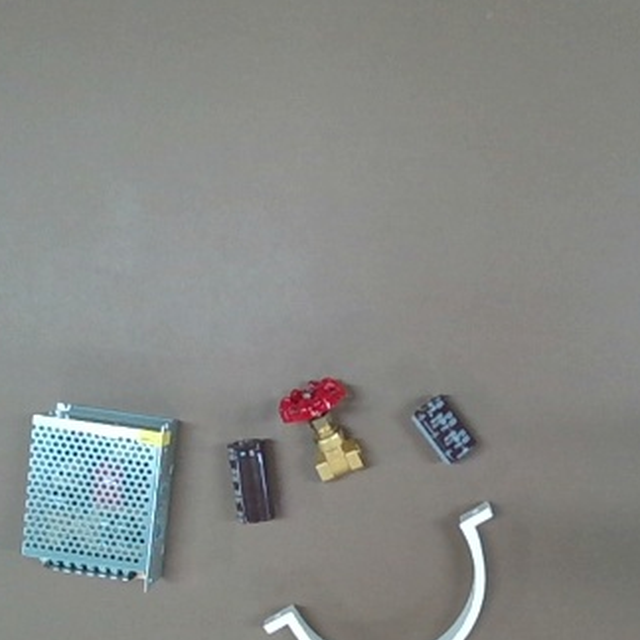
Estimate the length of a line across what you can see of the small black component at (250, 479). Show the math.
Real size ≈ 6.2 cm
Endpoints: (246, 441), (256, 522)
Size in pixels = √((256 - 246)² + (522 - 441)²) = 82 px
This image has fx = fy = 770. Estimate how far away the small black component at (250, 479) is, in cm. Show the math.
Distance from the camera = focal length × real size / size in pixels = 770 × 6.2 / 82 = 58.2 cm
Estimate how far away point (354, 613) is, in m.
0.617
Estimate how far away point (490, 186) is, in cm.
57.8
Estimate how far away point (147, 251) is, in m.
0.591
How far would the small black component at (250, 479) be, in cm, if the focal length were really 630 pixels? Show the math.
Distance from the camera = focal length × real size / size in pixels = 630 × 6.2 / 82 = 47.6 cm
